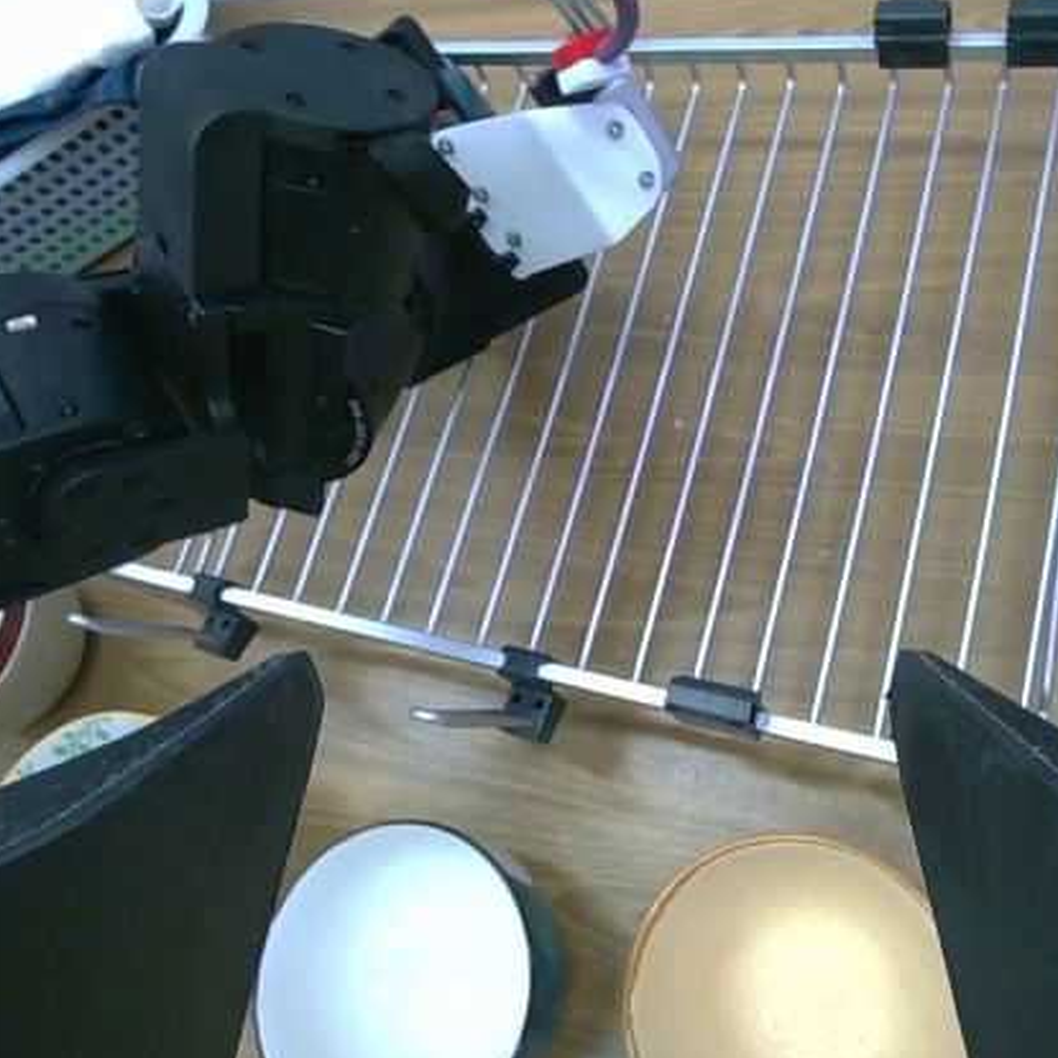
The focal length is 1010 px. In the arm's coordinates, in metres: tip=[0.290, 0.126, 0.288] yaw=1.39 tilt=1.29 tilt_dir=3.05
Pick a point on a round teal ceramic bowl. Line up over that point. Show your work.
Round teal ceramic bowl: pixel (415, 962)
Going straight down, the gripper lands at: (804, 838)
Gap right in the picture: about -0.156 m
Gap up in the picture: about -0.038 m
Picture right, in the arm's axes = (cos(yaw), sin(yaw)) = (cos(1.39), sin(1.39)) = (0.180, 0.984)
Picture up, in the arm's axes = (-sin(yaw), cos(yaw)) = (-0.984, 0.180)
Move = gap right * picture right + gap up * picture up = -0.156 * (0.180, 0.984) + (-0.038) * (-0.984, 0.180) = (0.009, -0.160) m
Goal = tip + move = (0.290, 0.126) + (0.009, -0.160) = (0.299, -0.034) m
Distance to move = sqrt(0.009^2 + (-0.160)^2) = 0.160 m
Lined up before the move (within 0.02 m)? 0.160 >= 0.02, so no
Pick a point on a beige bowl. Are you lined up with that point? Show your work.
Beige bowl: pixel (790, 1018)
Going straight down, the gripper lands at: (804, 838)
Gap right in the picture: about -0.017 m
Gap up in the picture: about -0.058 m
Picture right, in the arm's axes = (cos(yaw), sin(yaw)) = (cos(1.39), sin(1.39)) = (0.180, 0.984)
Picture up, in the arm's axes = (-sin(yaw), cos(yaw)) = (-0.984, 0.180)
Move = gap right * picture right + gap up * picture up = -0.017 * (0.180, 0.984) + (-0.058) * (-0.984, 0.180) = (0.054, -0.027) m
Goal = tip + move = (0.290, 0.126) + (0.054, -0.027) = (0.344, 0.099) m
Distance to move = sqrt(0.054^2 + (-0.027)^2) = 0.060 m
Lined up (within 0.02 m)? 0.060 >= 0.02, so no
